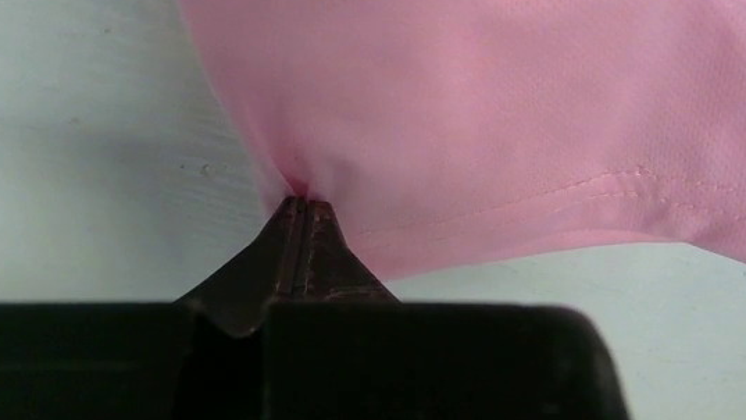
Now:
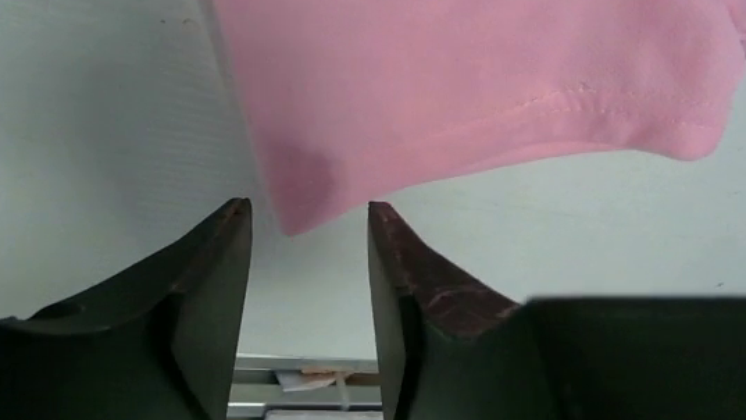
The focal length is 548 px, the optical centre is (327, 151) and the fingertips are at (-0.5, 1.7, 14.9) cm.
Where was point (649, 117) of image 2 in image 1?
[722, 214]
